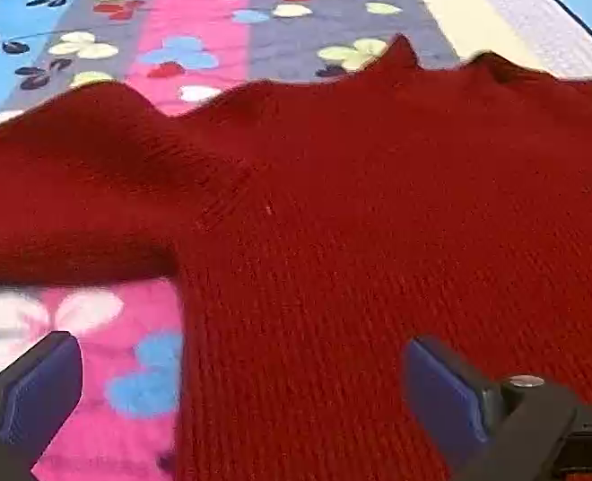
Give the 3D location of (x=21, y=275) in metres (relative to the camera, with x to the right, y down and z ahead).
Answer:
(-0.159, 0.022, 0.365)

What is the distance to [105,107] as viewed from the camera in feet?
1.441

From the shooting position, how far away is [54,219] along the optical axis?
15.36 inches

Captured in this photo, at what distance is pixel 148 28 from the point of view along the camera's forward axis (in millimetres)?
659

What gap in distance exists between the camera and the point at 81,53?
0.613m

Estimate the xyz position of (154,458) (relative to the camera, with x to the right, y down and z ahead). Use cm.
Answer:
(-6.3, 10.0, 28.9)

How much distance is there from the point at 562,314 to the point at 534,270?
3.6 centimetres

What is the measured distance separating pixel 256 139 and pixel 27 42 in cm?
32.4

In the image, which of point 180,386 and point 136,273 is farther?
point 136,273

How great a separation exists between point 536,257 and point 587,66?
36.0cm

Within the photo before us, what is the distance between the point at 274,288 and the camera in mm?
360

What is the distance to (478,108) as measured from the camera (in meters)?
0.516

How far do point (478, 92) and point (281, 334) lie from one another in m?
0.307

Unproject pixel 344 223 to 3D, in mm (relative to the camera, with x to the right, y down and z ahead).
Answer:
(29, -10, 401)

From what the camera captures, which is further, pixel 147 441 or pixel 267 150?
pixel 267 150

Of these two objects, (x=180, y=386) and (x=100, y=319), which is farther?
(x=100, y=319)

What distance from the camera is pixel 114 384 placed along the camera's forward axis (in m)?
0.320

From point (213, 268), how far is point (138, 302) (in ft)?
0.152

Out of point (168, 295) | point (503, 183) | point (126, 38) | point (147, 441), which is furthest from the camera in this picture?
point (126, 38)

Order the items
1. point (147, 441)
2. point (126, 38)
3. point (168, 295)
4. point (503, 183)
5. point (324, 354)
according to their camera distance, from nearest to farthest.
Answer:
1. point (147, 441)
2. point (324, 354)
3. point (168, 295)
4. point (503, 183)
5. point (126, 38)

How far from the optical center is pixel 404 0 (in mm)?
755

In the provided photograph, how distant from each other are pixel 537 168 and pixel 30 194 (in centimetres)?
34.9

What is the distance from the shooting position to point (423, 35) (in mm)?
676
